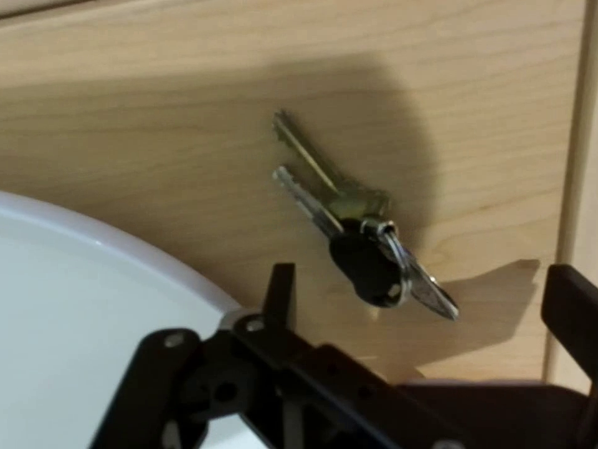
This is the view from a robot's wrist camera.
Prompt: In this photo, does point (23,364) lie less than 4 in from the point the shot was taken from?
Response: no

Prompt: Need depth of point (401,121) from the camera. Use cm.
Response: 13.6

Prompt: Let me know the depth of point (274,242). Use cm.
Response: 17.0

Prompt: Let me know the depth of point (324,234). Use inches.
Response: 6.1

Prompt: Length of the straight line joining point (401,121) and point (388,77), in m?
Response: 0.014

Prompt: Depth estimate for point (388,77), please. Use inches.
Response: 5.1

